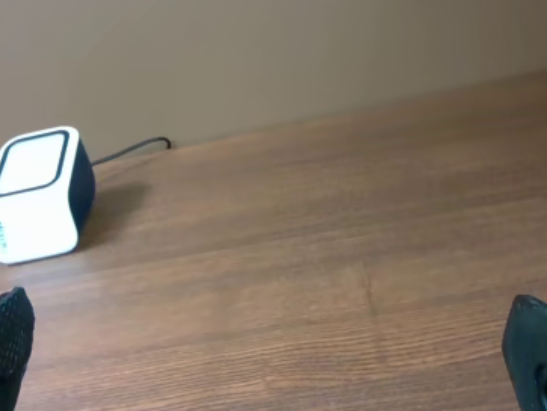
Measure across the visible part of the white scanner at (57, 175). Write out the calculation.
Physical span: about 11.3 cm
Edge pixels: (16, 136), (91, 208)
Span in the image = sqrt((91 - 16)^2 + (208 - 136)^2) = 104 px
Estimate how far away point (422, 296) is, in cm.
33.1
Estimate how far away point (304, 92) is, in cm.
61.4
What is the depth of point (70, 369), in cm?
33.7
